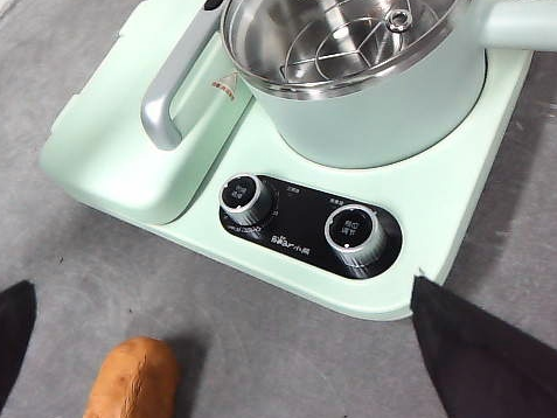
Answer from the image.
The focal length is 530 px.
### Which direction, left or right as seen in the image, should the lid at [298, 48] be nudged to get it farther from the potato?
right

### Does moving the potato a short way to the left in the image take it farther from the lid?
yes

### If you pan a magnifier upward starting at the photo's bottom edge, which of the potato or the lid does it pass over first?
the potato

